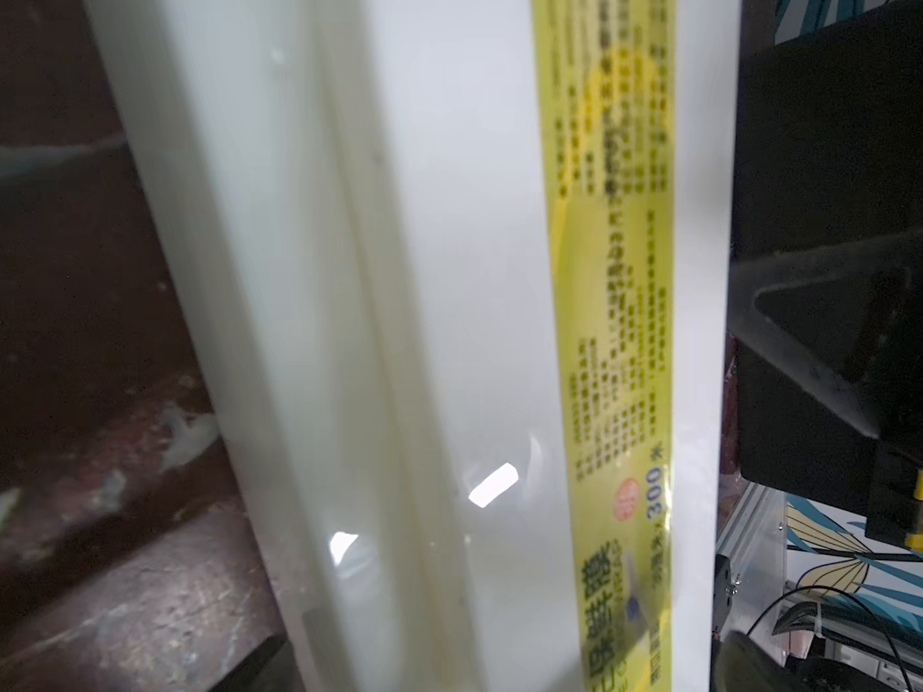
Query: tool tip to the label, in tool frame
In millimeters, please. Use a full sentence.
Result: Along the gripper's own axes, the label is offset from the fingertips by 14 millimetres to the right, 101 millimetres up and 13 millimetres forward.
